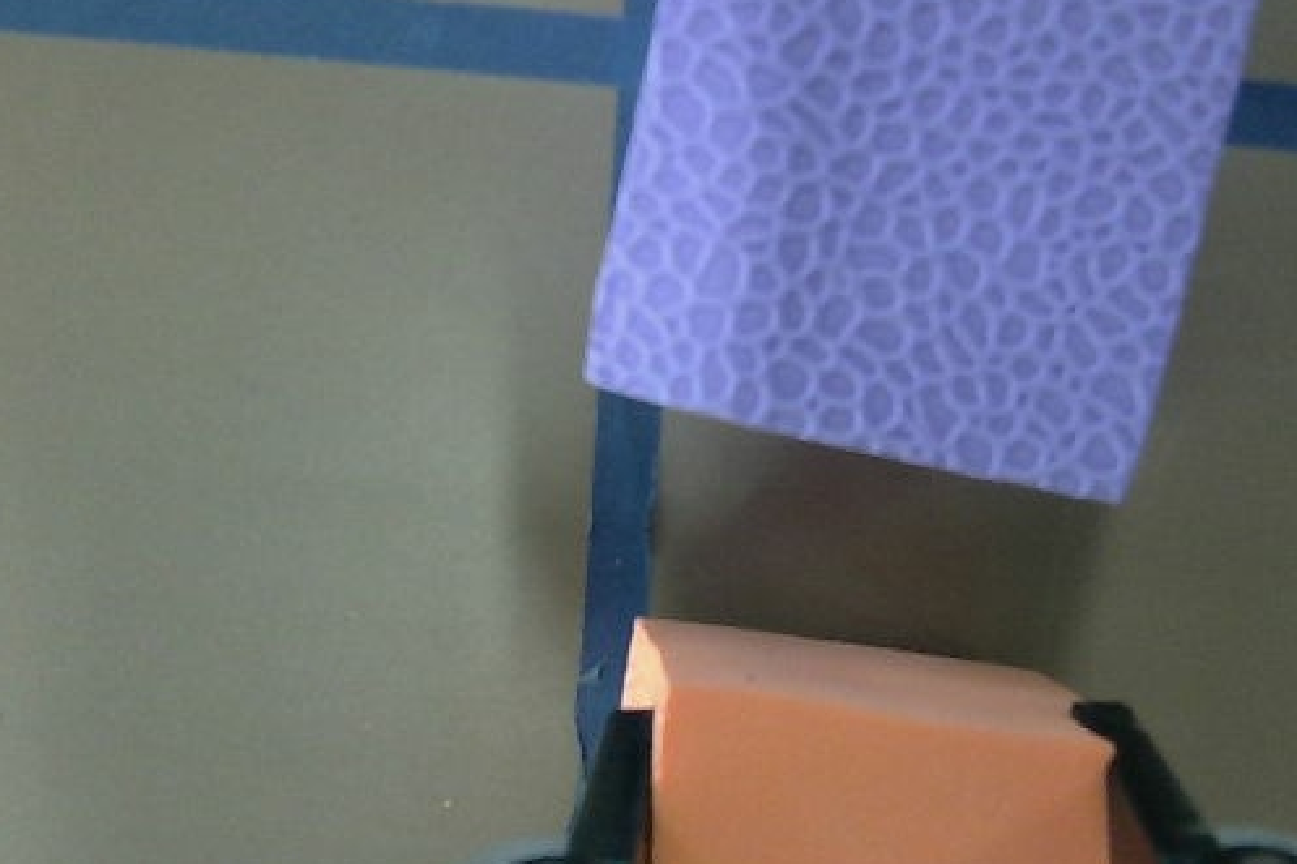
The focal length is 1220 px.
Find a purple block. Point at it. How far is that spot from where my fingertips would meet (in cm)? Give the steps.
Where the fingertips would meet: pixel (871, 775), depth ≈ 15.9 cm
Purple block: pixel (938, 90), depth ≈ 12.1 cm
Ahead = object depth - fingertip depth = 12.1 - 15.9 = -3.8 cm
Right of the fingertips ≈ 0.4 cm
Down from the fingertips ≈ -7.7 cm
Distance = √(ahead² + right² + down²) = √((-3.8)² + 0.4² + (-7.7)²) = 8.6 cm
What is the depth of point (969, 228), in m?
0.12
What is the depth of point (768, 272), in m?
0.12
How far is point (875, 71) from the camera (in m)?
0.12
